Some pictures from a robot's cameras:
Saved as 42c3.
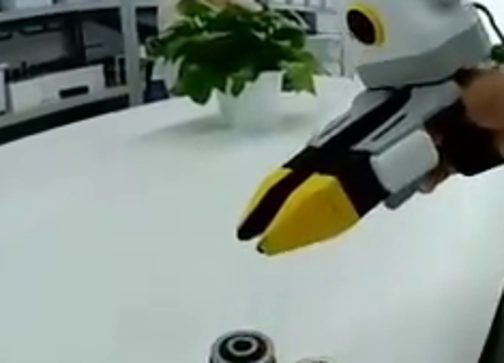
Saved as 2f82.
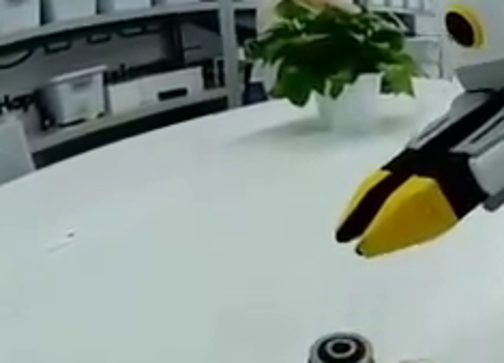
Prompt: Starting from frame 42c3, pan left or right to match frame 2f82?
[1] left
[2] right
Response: 1

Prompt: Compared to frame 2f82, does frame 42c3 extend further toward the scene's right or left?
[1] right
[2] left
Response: 1

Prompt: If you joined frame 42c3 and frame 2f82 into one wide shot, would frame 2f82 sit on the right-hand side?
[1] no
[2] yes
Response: 1

